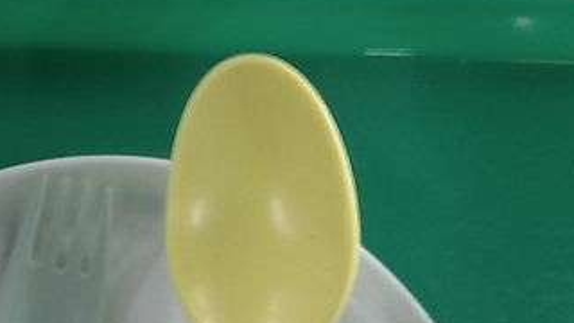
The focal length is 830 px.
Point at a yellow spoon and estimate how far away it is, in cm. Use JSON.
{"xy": [260, 183], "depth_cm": 16.8}
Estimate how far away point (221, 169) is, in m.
0.17
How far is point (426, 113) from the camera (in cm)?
21.5
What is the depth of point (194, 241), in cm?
16.9
